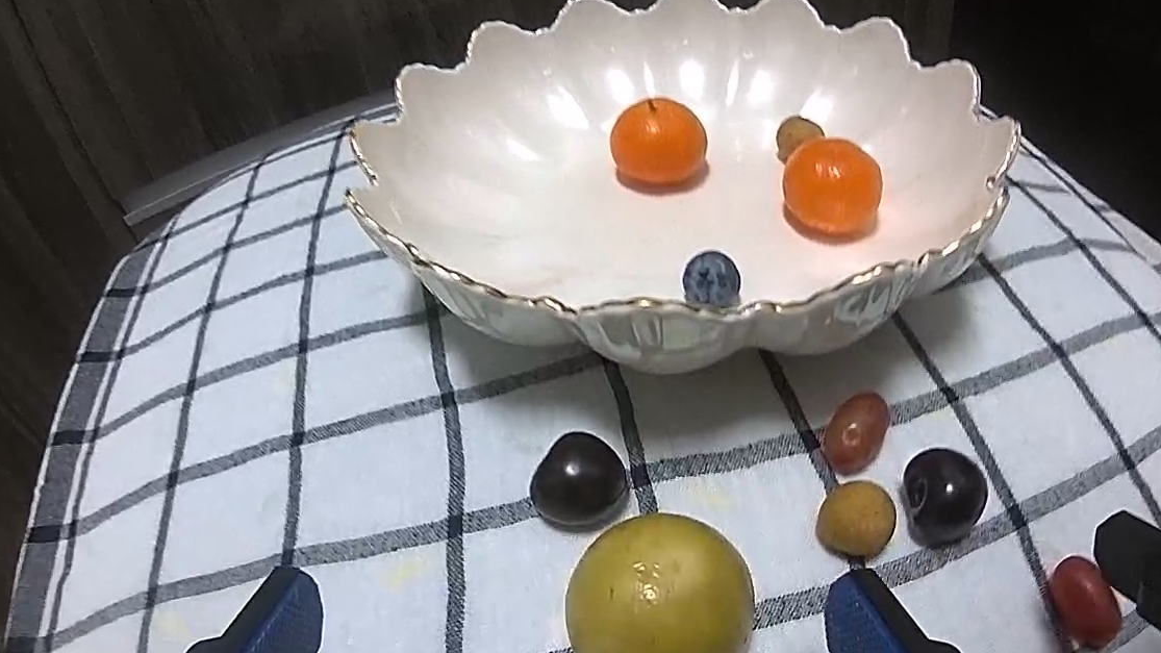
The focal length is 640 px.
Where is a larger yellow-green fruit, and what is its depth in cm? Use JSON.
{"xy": [662, 591], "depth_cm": 13.8}
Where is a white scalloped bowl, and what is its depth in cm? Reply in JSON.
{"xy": [495, 192], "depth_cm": 30.7}
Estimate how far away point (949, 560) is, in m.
0.166
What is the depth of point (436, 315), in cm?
26.9
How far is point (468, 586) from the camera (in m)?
0.188
